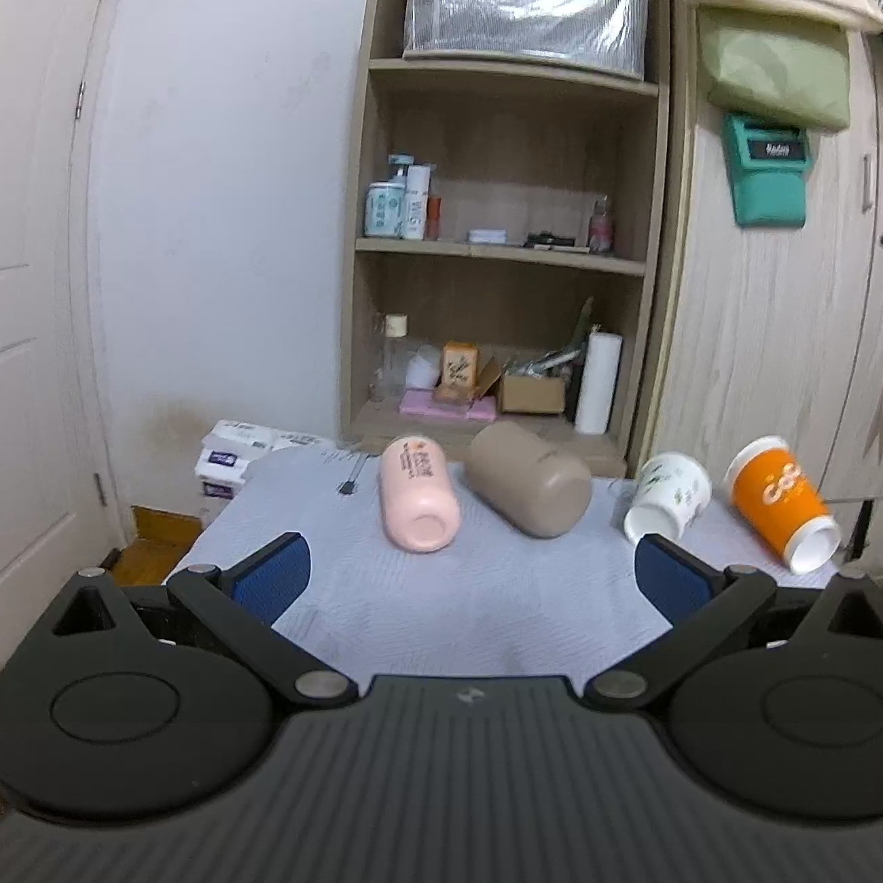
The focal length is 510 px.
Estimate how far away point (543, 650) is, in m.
0.310
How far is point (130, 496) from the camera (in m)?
1.362
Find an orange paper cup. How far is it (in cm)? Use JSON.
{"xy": [781, 503], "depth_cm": 41.4}
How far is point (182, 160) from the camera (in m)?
1.015
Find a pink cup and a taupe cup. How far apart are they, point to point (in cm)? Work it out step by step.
Pink cup: pixel (418, 493), depth ≈ 38.8 cm
Taupe cup: pixel (530, 488), depth ≈ 41.5 cm
Gap across the image ≈ 9.0 cm
Depth gap = 41.5 - 38.8 = 2.7 cm
Straight-line distance = √(gap across the image² + depth gap²) = √(9.0² + 2.7²) = 9.4 cm
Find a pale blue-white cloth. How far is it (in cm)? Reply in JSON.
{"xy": [496, 612], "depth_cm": 34.4}
